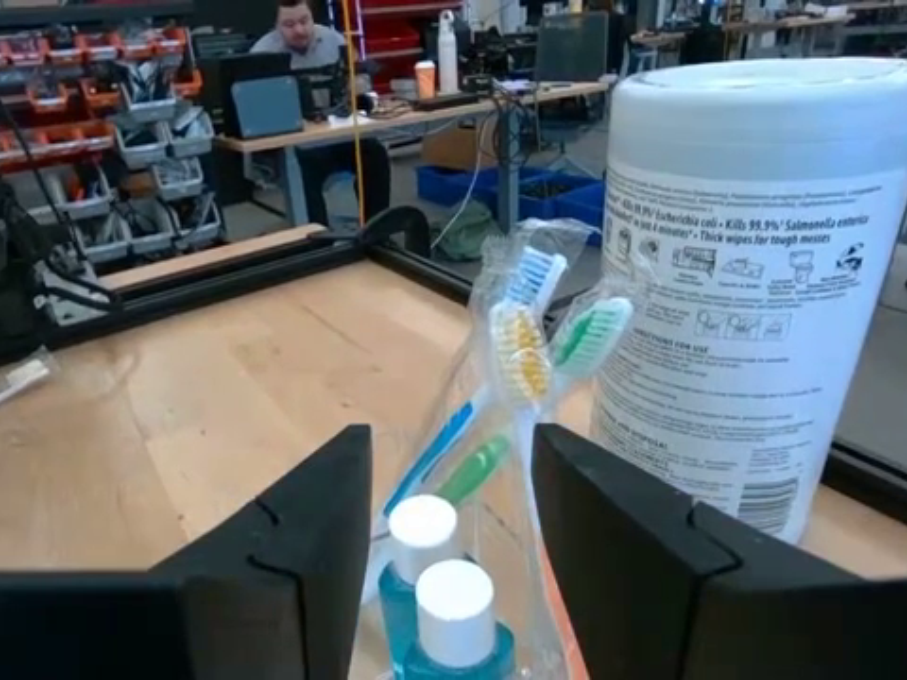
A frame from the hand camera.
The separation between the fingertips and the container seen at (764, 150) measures 6 inches.
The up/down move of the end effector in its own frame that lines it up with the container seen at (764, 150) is 2 inches up.
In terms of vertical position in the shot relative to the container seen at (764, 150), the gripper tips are further down.
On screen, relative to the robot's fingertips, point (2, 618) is lower.
